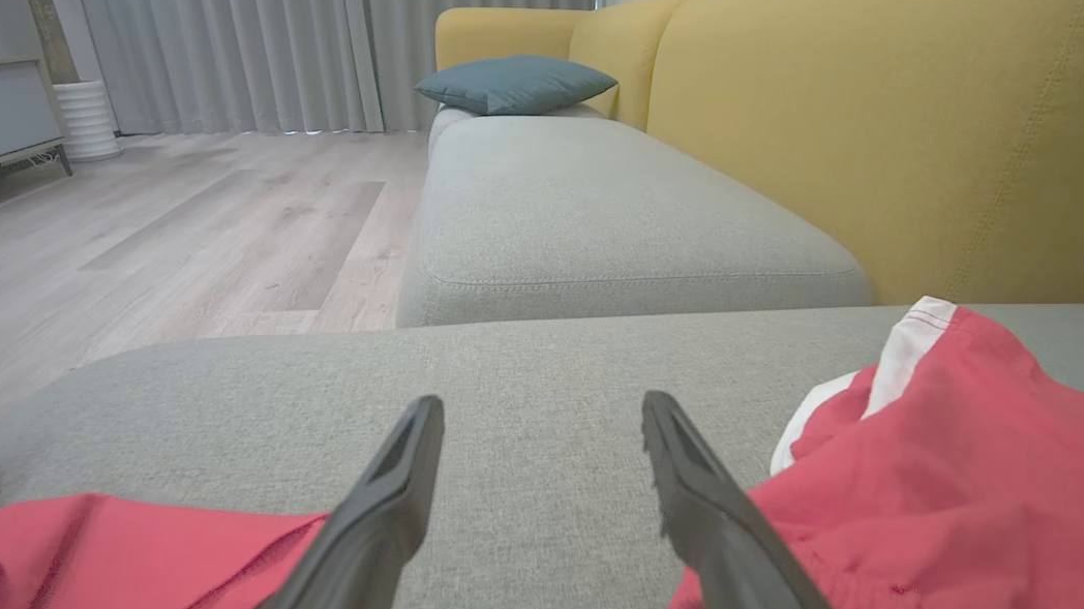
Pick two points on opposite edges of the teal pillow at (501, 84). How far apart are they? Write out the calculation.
Physical size ≈ 65.7 cm
Endpoints: (416, 87), (616, 82)
Size in the image = √((616 − 416)² + (87 − 82)²) = 200 px
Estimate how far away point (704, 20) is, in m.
1.11
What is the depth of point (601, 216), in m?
0.62
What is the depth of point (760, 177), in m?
0.88
